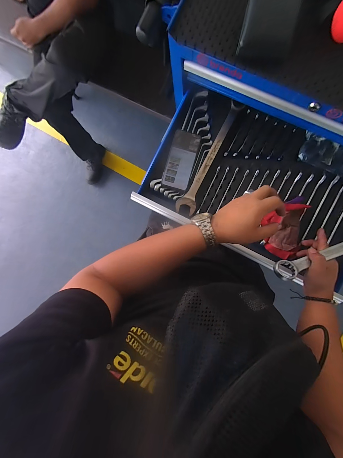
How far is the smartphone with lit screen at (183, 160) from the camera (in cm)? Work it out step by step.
Edges: (190, 132), (173, 189)
Actual size across the line of sight ~ 16.5 cm
Size in pixels = sqrt((190 - 173)**2 + (189 - 132)**2) = 59 px
Focal length ~ 190 px
Distance = focal length * actual size / size in pixels = 190 * 16.5 / 59 = 53.1 cm
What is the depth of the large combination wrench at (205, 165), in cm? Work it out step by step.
Edges: (232, 100), (178, 213)
Actual size across the line of sight ~ 34.5 cm
Size in pixels = sqrt((232 - 178)**2 + (213 - 100)**2) = 125 px
Distance = focal length * actual size / size in pixels = 190 * 34.5 / 125 = 52.4 cm
